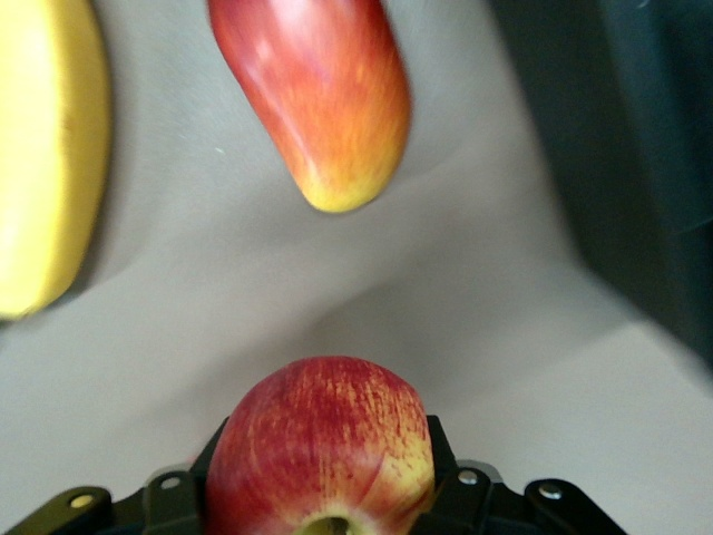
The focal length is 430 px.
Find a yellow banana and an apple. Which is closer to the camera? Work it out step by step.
Yellow banana: pixel (56, 89), depth ≈ 16.3 cm
Apple: pixel (323, 451), depth ≈ 10.1 cm
Compare the depths: 10.1 < 16.3
Answer: apple
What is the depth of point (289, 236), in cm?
22.0
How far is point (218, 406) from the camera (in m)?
0.251
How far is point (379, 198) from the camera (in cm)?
21.6
